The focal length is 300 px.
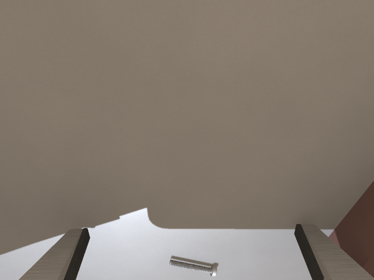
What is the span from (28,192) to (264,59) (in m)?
0.12

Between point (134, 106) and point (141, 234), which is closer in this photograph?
point (134, 106)

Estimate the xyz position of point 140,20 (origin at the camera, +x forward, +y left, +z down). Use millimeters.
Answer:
(101, 16, -40)

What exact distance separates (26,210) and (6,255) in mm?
41

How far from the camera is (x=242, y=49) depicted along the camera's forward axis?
0.345 feet

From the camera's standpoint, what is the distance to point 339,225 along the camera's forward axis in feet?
0.49

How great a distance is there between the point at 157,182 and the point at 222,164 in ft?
0.10

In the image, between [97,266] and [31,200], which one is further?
[97,266]

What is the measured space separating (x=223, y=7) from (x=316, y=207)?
0.334ft

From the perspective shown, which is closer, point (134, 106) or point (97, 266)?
point (134, 106)

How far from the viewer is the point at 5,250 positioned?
0.17 meters

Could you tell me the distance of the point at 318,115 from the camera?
118mm

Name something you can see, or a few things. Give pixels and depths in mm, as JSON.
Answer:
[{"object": "bolt", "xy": [195, 267], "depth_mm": 165}]

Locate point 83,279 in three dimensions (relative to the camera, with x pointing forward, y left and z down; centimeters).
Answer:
(18.0, 6.1, 8.3)

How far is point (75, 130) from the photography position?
0.12 meters

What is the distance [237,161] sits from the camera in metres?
0.13

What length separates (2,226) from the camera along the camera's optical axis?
0.16m

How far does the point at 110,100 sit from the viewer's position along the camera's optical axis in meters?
0.12
